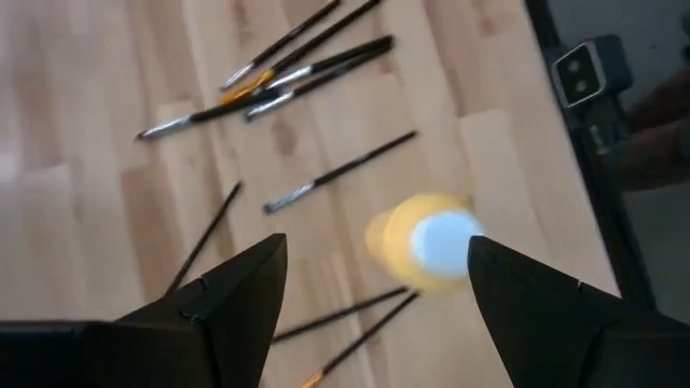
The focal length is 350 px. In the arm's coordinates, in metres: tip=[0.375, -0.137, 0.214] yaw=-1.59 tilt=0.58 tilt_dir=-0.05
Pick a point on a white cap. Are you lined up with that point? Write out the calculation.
White cap: pixel (445, 238)
Going straight down, the gripper lands at: (356, 271)
Gap right in the picture ≈ 0.032 m
Gap up in the picture ≈ 0.010 m
Picture right, in the arm's axes = (cos(yaw), sin(yaw)) = (cos(-1.59), sin(-1.59)) = (-0.019, -1.000)
Picture up, in the arm's axes = (-sin(yaw), cos(yaw)) = (1.000, -0.019)
Move = gap right * picture right + gap up * picture up = 0.032 * (-0.019, -1.000) + 0.010 * (1.000, -0.019) = (0.009, -0.032) m
Target = tip + move = (0.375, -0.137) + (0.009, -0.032) = (0.384, -0.169) m
Length of the move = sqrt(0.009^2 + (-0.032)^2) = 0.033 m
Lined up (within 0.02 m)? 0.033 >= 0.02, so no
